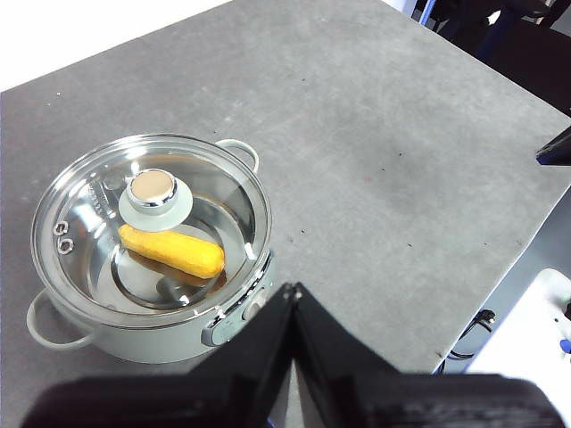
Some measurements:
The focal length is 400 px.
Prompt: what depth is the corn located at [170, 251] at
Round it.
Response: 48 cm.

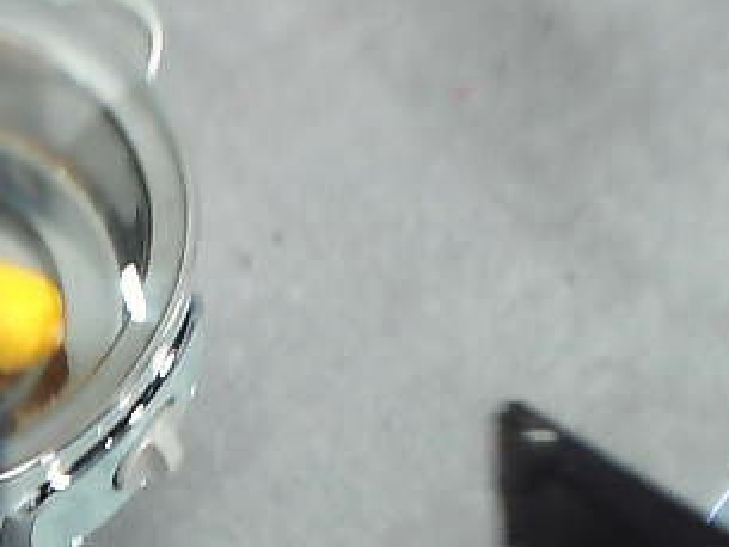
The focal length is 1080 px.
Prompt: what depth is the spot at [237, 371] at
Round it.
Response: 55 cm.

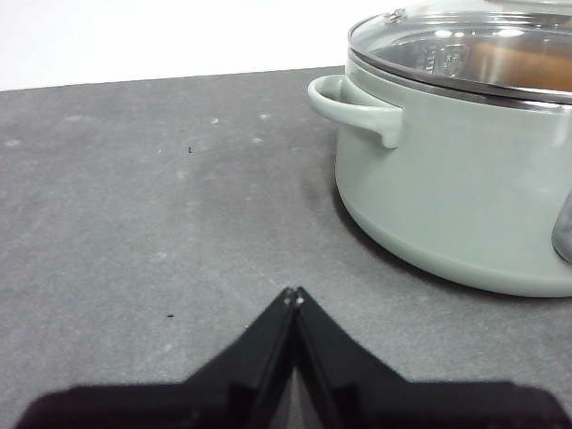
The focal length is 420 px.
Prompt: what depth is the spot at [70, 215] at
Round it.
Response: 38 cm.

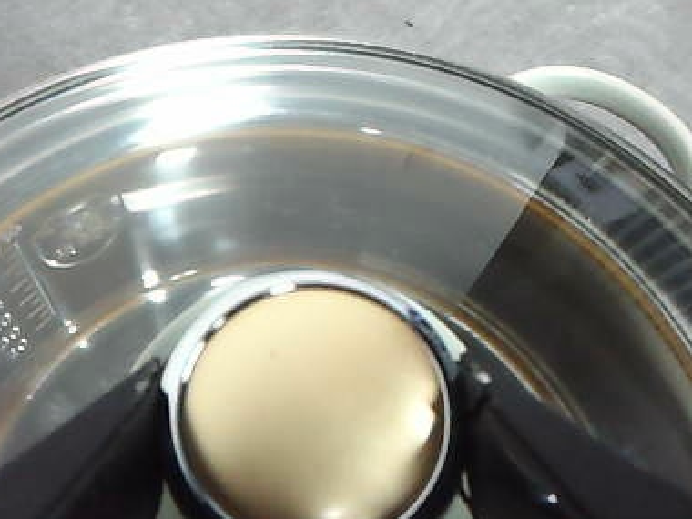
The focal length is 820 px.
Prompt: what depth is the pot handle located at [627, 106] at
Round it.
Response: 25 cm.

